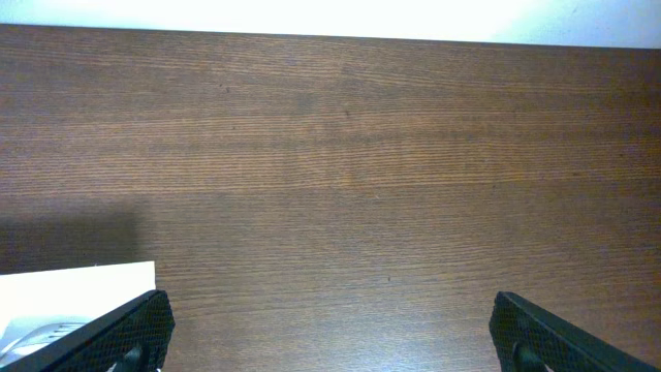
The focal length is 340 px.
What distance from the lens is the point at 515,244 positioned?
1.079 ft

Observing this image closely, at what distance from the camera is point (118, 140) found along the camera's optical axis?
0.288 m

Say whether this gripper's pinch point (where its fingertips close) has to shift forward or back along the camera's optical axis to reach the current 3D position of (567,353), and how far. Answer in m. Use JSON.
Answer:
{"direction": "back", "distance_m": 0.030}

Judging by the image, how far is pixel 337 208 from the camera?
308 mm

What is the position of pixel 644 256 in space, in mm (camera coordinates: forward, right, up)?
(349, 333, -76)

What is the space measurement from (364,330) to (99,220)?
243mm

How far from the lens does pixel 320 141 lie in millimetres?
314

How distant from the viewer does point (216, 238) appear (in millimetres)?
288

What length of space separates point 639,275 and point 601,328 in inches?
2.85

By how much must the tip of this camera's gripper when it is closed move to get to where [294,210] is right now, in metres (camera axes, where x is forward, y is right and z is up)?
(0.207, -0.029, 0.012)

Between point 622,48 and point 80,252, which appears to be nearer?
point 80,252

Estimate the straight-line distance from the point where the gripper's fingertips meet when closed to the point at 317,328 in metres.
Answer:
0.215

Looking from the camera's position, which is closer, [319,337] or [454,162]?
[319,337]

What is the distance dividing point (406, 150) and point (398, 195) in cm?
4.6

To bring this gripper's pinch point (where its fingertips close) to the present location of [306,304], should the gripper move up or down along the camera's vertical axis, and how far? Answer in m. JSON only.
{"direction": "down", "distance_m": 0.069}

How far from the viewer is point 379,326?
298mm

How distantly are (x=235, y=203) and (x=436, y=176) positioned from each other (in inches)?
7.51

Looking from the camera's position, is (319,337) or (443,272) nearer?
(319,337)

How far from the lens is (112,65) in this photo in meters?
0.296

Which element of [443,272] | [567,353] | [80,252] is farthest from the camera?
[443,272]

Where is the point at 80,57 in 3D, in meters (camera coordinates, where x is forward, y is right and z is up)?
(0.293, -0.219, 0.112)

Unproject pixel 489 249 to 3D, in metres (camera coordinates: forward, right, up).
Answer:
(0.324, 0.157, -0.063)

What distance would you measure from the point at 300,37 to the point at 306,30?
0.010 m

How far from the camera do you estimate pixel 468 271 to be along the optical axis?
317 mm

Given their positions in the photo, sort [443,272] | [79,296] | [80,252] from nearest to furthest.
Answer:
1. [79,296]
2. [80,252]
3. [443,272]

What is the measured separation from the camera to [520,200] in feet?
1.104

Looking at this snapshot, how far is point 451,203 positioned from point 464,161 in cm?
4.4
